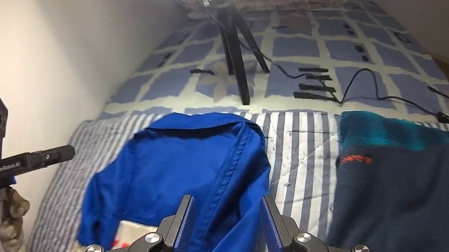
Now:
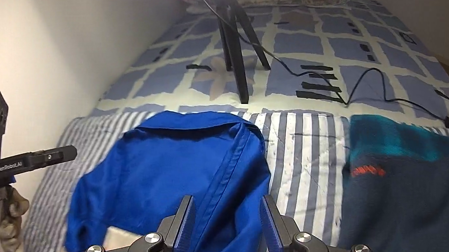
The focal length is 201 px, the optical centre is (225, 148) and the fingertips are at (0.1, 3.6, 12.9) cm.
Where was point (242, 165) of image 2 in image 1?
[245, 160]
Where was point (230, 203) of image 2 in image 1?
[235, 193]
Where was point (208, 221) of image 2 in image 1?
[215, 208]
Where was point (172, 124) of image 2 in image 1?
[179, 125]
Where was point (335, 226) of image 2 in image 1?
[329, 212]
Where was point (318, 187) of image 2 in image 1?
[314, 178]
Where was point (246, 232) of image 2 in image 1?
[249, 216]
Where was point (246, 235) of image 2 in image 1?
[249, 220]
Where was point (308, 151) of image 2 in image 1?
[305, 146]
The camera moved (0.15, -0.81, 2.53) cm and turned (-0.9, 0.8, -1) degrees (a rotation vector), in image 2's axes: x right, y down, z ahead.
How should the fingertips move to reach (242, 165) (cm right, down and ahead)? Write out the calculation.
Match in image 1: (245, 160)
Lens distortion: small
Without the rotation = (245, 160) rotated by (0.9, -0.8, 1) degrees = (242, 157)
Disparity in y = 157 − 165 = -8 px, too small to triangulate
Depth by eye ≈ 19.8 cm
Right of the camera = (x − centre x) × depth / focal length = (242 − 225) × 19.8 / 201 = 1.7 cm
Down from the camera = (y − centre y) × depth / focal length = (165 − 148) × 19.8 / 201 = 1.7 cm
Offset = (right, down, depth) − fingertips = (1.7, 1.7, 19.8) − (0.1, 3.6, 12.9) = (1.6, -1.9, 6.9) cm
Between the fingers? no
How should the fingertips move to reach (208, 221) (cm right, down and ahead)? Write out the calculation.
Match in image 1: (215, 208)
Lens distortion: small
Without the rotation = (215, 208) rotated by (0.9, -0.8, 1) degrees = (211, 204)
Disparity in y = 204 − 221 = -17 px
Pixels from centre = 204 − 148 = 56 px
Depth = (focal length × move down − pixels from centre × move ahead) / disparity = (201 × (-0.81) − 56 × 2.53) / (-17) = (-162.81 − 141.68) / (-17) = -304.49 / (-17) = 17.9 cm
Right of the camera ≈ -1.6 cm
Down from the camera ≈ 6.8 cm
Offset = (right, down, depth) − fingertips = (-1.6, 6.8, 17.9) − (0.1, 3.6, 12.9) = (-1.7, 3.2, 5.0) cm
Between the fingers? no
